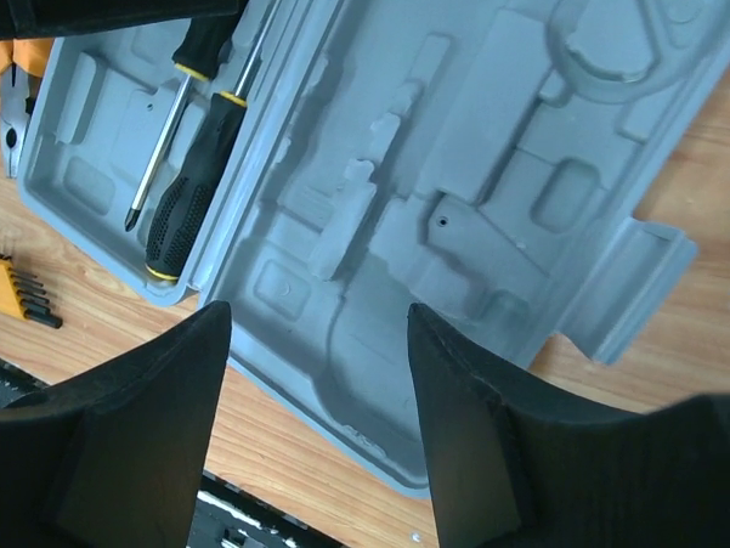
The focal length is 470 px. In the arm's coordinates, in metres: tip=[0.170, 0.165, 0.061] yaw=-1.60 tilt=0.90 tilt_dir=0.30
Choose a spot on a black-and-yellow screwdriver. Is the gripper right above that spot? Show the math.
Black-and-yellow screwdriver: pixel (184, 207)
Where the gripper would land: (363, 299)
Error right in the picture: about -0.070 m
Error up in the picture: about 0.037 m
Picture right, in the arm's axes = (cos(yaw), sin(yaw)) = (cos(-1.60), sin(-1.60)) = (-0.029, -1.000)
Picture up, in the arm's axes = (-sin(yaw), cos(yaw)) = (1.000, -0.029)
Move = error right * picture right + error up * picture up = -0.070 * (-0.029, -1.000) + 0.037 * (1.000, -0.029) = (0.039, 0.069) m
Target = tip + move = (0.170, 0.165) + (0.039, 0.069) = (0.209, 0.234) m
Distance to move = sqrt(0.039^2 + 0.069^2) = 0.079 m
Lined up (within 0.02 m)? 0.079 >= 0.02, so no
